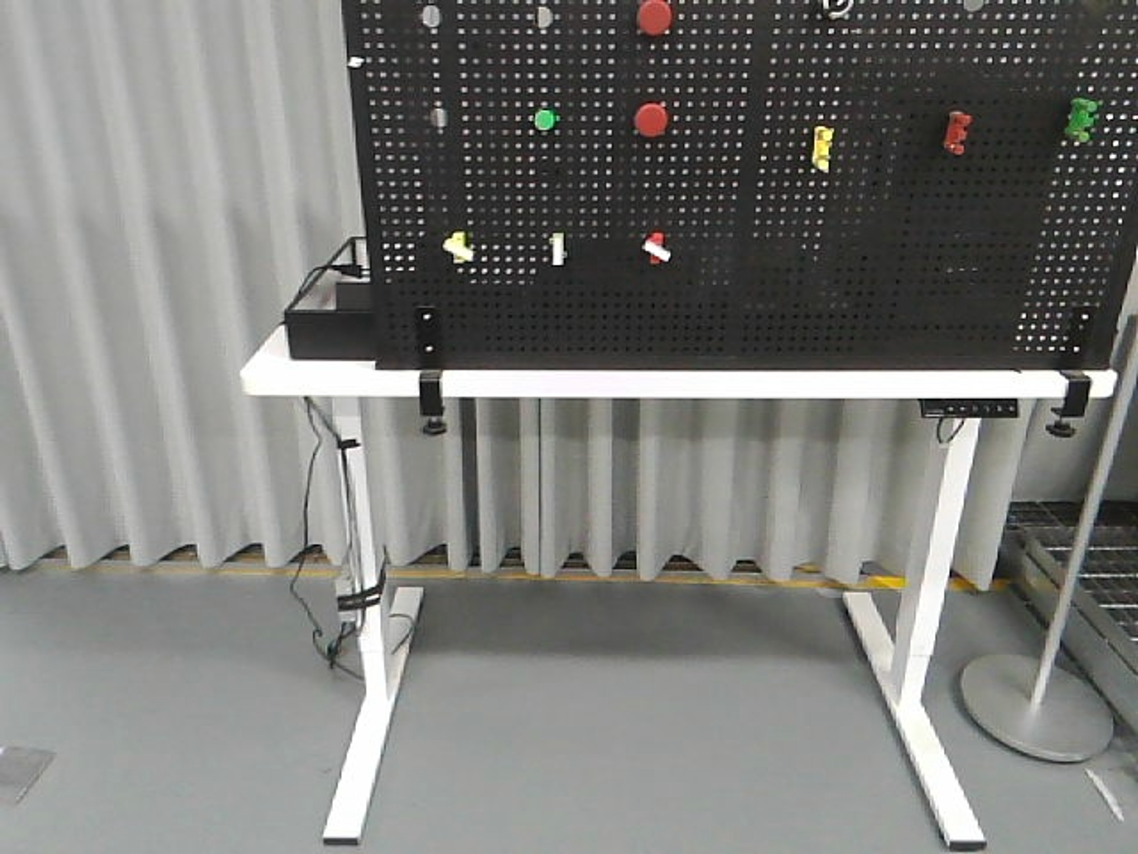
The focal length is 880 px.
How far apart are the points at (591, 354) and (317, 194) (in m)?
0.95
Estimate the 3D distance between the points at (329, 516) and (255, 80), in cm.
100.9
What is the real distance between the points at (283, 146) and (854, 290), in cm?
124.4
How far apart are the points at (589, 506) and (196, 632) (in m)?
0.96
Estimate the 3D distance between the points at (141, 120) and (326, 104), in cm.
37.0
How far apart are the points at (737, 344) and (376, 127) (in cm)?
54.3
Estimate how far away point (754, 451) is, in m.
2.07
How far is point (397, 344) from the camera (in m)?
1.19
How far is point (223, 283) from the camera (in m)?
2.02
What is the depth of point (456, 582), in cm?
212.1
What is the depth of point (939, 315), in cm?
121.7
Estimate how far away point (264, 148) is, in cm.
188.2
